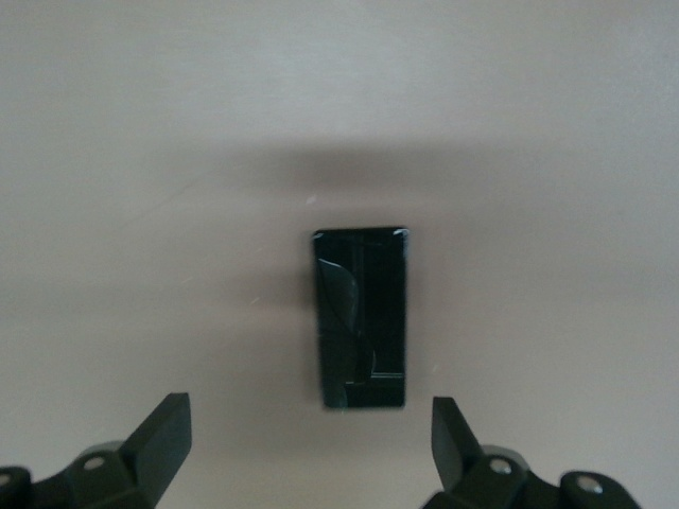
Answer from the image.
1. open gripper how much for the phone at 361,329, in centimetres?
Maybe 6.9 centimetres.
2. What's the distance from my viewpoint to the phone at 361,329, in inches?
It's about 12.6 inches away.
